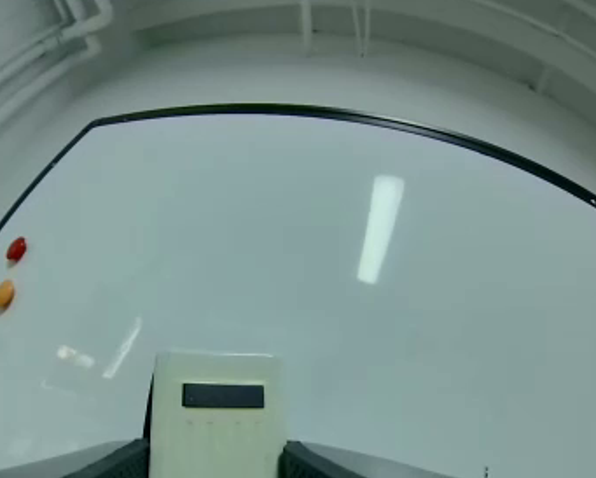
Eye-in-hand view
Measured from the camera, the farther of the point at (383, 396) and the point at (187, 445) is the point at (383, 396).
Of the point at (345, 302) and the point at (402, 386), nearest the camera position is the point at (402, 386).
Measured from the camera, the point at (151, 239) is 7.0 inches away.
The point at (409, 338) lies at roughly 5.1 inches from the camera.
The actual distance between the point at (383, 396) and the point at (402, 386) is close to 0.4 inches.
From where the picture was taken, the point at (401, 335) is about 5.1 inches away.
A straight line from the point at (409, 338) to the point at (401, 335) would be 0.2 inches long.
